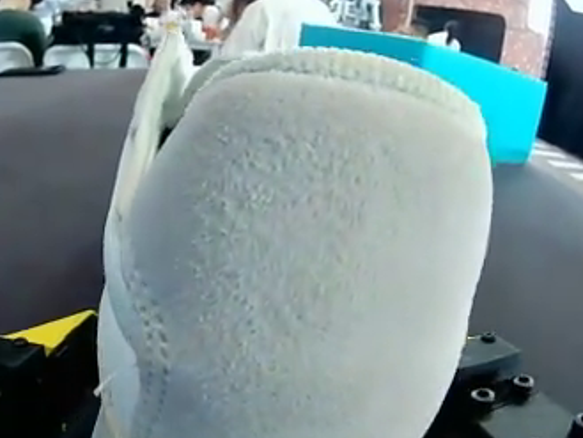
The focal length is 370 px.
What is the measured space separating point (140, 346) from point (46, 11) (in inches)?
116.27

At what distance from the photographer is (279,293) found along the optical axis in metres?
0.050

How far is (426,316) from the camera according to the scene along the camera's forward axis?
55 millimetres

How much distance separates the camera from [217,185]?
0.049 m

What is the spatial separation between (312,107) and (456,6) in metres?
6.525

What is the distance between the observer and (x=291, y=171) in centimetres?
5.0

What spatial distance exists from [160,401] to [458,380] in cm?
6.0

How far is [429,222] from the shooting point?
2.11 inches

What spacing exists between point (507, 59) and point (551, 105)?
106.0 centimetres

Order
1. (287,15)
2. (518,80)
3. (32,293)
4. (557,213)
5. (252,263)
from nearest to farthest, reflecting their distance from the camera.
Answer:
(252,263)
(32,293)
(557,213)
(518,80)
(287,15)

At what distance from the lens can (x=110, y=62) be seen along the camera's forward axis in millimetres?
1135

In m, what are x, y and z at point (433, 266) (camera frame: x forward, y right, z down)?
(0.055, 0.022, 0.008)

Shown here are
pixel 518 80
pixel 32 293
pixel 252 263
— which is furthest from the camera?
pixel 518 80

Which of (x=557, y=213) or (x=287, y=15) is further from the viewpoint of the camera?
(x=287, y=15)

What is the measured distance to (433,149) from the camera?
0.053m

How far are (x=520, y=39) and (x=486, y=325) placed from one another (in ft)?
20.731

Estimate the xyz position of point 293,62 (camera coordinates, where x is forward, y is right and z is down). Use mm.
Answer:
(51, 1, -22)

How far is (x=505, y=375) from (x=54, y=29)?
1.520 meters

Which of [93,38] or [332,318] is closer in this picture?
[332,318]

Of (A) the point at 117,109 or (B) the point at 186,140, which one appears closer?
(B) the point at 186,140

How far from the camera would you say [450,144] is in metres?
0.054

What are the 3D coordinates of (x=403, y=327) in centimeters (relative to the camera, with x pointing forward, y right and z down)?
(5.3, 1.7, 1.6)

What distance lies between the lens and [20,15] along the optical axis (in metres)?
1.151
